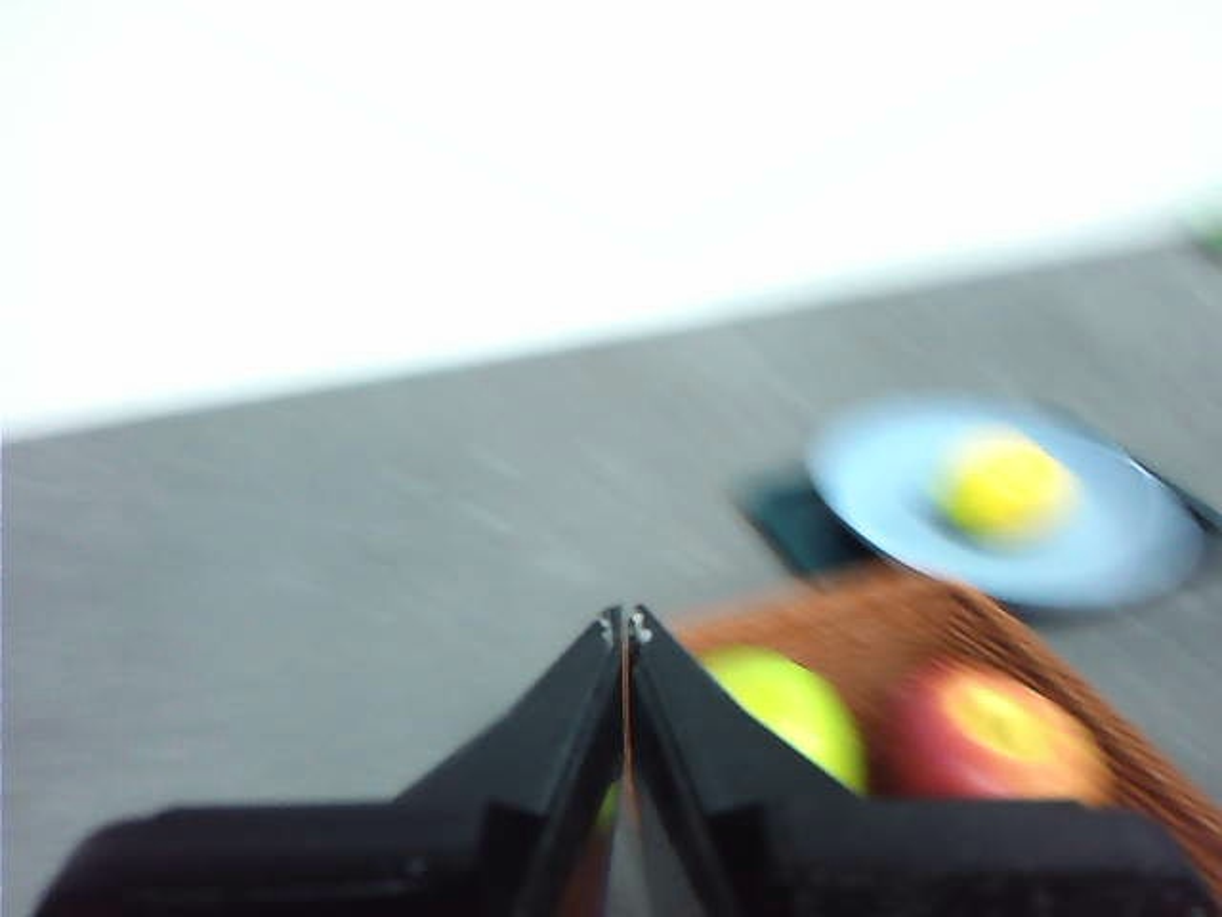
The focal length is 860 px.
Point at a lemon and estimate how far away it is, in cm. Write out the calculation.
Location: (1007, 488)
Endpoints: (958, 455), (1049, 531)
Size in pixels = √((1049 - 958)² + (531 - 455)²) = 119 px
Physical size ≈ 7.2 cm
Distance from the camera = focal length · physical size / size in pixels = 860 · 7.2 / 119 = 52.0 cm
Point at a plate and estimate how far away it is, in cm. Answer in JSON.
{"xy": [1131, 547], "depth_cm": 52.3}
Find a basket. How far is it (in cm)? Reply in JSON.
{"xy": [1117, 755], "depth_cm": 33.9}
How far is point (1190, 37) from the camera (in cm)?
88.9
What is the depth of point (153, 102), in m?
0.626
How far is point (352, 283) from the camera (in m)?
0.744
